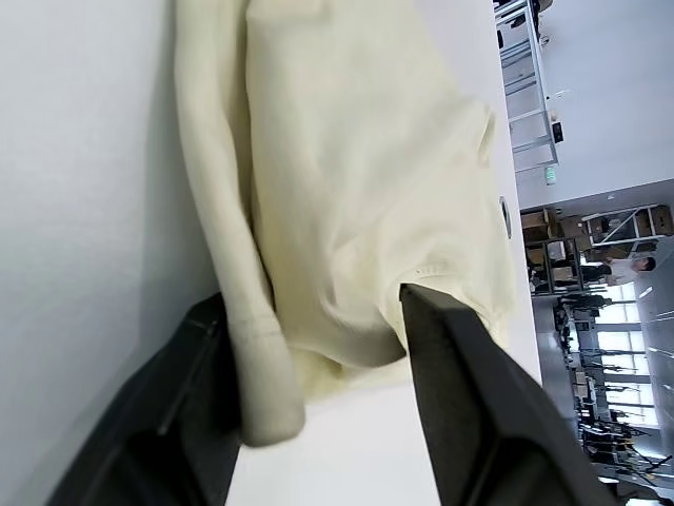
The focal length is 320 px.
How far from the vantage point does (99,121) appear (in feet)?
0.23

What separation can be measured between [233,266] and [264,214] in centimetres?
1.7

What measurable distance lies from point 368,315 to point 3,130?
8.5 cm

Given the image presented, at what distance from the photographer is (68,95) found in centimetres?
6.8

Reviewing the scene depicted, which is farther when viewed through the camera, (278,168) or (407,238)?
(407,238)

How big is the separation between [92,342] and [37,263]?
19 millimetres

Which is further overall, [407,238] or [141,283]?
[407,238]

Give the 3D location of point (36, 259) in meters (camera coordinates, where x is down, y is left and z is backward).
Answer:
(-0.002, 0.059, -0.062)

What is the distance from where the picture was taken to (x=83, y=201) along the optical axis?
0.223ft

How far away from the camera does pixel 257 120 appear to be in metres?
0.09

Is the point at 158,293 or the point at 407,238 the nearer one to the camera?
the point at 158,293

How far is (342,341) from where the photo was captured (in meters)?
0.08

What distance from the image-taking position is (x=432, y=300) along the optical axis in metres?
0.08

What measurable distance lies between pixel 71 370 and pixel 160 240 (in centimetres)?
3.2

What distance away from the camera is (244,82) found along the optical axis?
8.9 cm

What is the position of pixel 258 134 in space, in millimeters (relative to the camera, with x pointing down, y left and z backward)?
(-36, 21, -84)

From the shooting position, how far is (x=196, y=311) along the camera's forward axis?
0.07m

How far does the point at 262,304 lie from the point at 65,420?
0.05 m

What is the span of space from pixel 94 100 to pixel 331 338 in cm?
7.7

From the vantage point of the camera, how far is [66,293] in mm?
65

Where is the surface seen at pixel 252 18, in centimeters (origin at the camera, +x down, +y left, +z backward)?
(-7.2, 2.4, -9.1)
